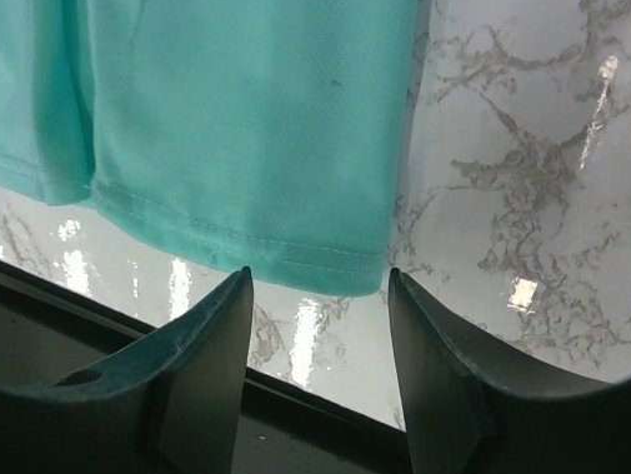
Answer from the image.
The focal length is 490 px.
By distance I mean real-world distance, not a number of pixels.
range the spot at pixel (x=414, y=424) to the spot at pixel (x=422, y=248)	6.6 cm.
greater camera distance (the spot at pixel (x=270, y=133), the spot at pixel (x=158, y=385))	The spot at pixel (x=270, y=133).
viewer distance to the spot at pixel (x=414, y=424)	11.1 cm.
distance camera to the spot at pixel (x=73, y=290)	25.0 cm.
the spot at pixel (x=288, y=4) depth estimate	14.5 cm.
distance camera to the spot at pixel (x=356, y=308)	18.4 cm.
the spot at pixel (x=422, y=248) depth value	16.3 cm.
